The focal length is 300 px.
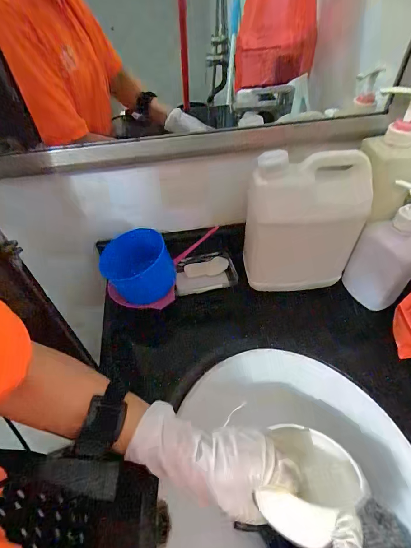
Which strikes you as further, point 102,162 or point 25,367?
point 102,162

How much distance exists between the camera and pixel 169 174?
1.443 ft

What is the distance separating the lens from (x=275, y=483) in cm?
29.2

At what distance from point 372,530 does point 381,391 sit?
0.690ft

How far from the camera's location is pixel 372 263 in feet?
1.475

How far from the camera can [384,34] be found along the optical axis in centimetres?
55.3

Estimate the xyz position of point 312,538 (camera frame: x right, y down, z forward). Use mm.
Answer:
(101, 251, 285)

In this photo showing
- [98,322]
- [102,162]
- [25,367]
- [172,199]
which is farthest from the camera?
[98,322]

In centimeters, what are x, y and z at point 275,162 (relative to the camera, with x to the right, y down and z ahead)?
(8.9, -14.3, 38.5)

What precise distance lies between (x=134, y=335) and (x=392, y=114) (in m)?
0.474

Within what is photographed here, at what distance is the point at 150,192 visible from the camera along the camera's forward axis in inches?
18.09

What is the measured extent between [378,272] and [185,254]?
1.025ft

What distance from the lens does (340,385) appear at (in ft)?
1.458

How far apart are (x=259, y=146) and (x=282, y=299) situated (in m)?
0.249

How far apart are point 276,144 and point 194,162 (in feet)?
0.390

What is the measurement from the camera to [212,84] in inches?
64.41

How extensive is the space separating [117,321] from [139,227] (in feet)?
0.531

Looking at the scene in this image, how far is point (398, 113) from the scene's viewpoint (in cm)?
39.7

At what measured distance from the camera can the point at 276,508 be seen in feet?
0.963

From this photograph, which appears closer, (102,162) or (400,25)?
(102,162)

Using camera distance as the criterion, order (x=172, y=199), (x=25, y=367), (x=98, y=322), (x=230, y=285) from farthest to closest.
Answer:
(x=98, y=322)
(x=230, y=285)
(x=172, y=199)
(x=25, y=367)

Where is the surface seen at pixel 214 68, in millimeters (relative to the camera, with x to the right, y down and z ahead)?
(43, -963, 1408)
